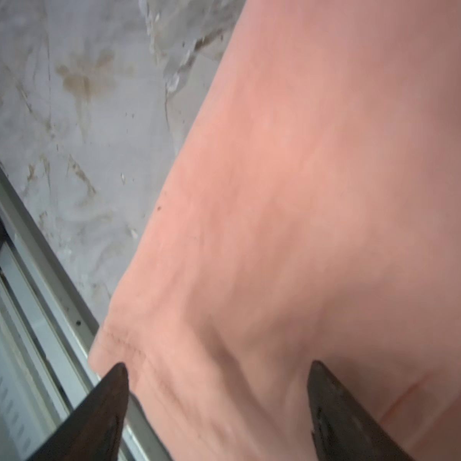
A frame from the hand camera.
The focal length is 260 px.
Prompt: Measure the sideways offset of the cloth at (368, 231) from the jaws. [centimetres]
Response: 5.4 to the right

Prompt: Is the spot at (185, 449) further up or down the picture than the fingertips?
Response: down

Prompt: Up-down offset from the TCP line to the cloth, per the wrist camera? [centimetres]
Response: 4.5 up

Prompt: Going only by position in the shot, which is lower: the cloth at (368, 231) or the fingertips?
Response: the fingertips

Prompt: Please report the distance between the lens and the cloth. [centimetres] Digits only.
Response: 9.2

